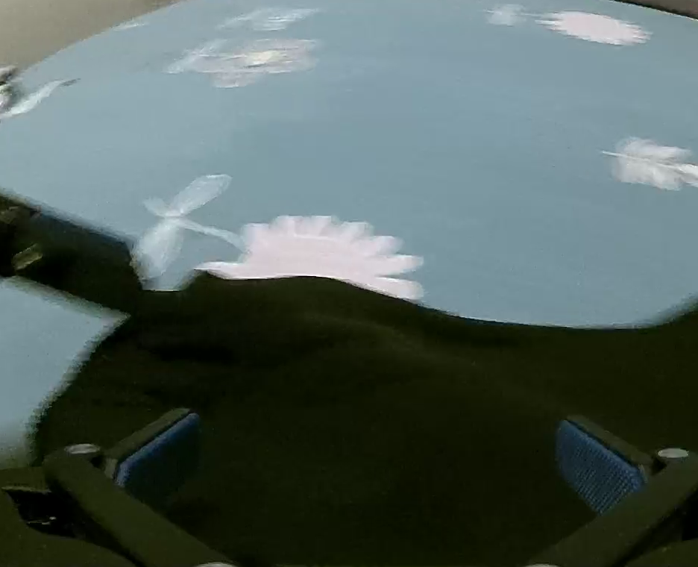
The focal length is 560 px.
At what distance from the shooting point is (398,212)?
39.2cm

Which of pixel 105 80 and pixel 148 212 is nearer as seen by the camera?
pixel 148 212

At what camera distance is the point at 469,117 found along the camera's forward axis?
1.606 feet

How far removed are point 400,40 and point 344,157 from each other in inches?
12.53

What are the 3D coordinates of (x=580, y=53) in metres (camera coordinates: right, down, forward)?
(0.279, -0.283, 0.592)

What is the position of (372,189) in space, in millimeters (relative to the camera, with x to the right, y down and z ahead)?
(18, -72, 420)

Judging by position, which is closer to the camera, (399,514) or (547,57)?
(399,514)

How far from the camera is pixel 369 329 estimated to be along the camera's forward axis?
10.16 inches

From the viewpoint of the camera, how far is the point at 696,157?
0.394m

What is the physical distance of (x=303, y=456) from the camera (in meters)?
0.221

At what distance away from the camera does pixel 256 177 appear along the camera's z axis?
457 mm

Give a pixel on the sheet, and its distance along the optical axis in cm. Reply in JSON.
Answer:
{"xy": [474, 134], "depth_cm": 46.3}

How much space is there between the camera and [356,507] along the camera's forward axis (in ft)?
0.657

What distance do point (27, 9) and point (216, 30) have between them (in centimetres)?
111.3

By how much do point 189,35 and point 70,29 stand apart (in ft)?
3.479

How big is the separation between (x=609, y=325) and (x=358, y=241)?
17.3cm

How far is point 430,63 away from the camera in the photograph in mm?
608

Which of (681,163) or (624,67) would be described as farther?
(624,67)
